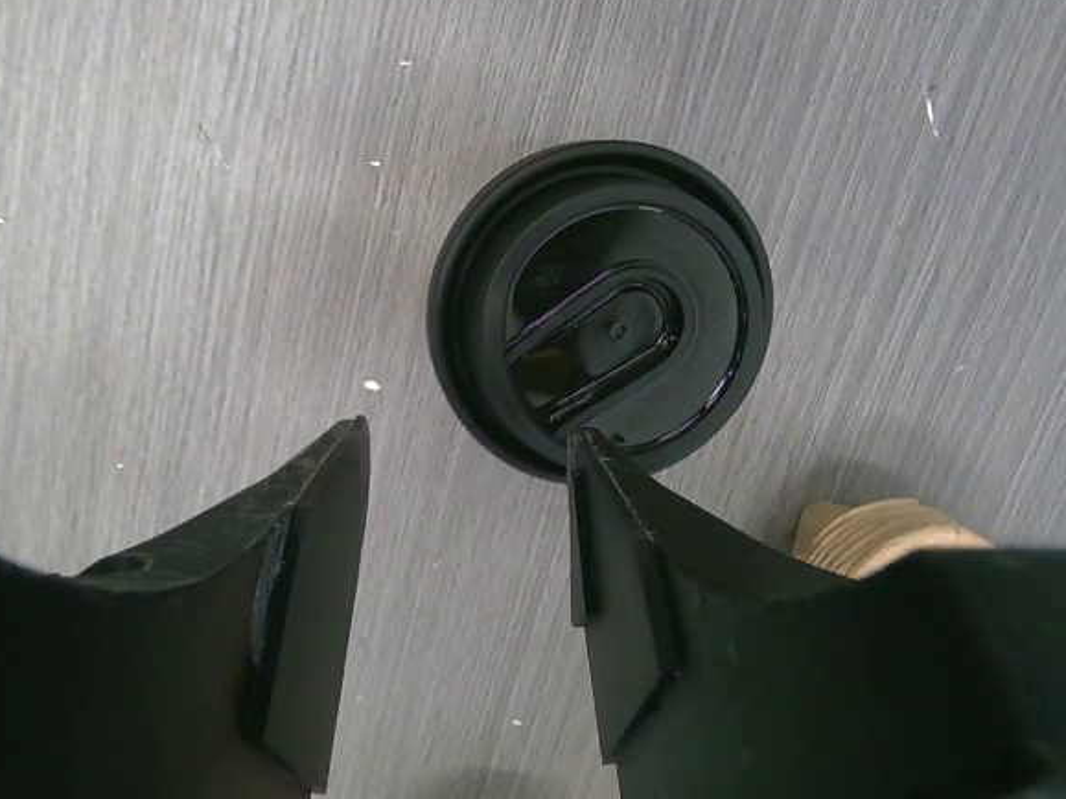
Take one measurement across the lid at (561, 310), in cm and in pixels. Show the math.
Real size ≈ 8.4 cm
Edge pixels: (427, 321), (770, 294)
Size in the image = √((770 - 427)² + (321 - 294)²) = 344 px
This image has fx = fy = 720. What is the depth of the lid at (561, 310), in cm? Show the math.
Depth = focal length × real size / size in the image = 720 × 8.4 / 344 = 17.6 cm
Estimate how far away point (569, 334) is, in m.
0.168
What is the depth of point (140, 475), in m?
0.267
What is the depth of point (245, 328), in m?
0.259
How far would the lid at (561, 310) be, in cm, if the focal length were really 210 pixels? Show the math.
Depth = focal length × real size / size in the image = 210 × 8.4 / 344 = 5.1 cm
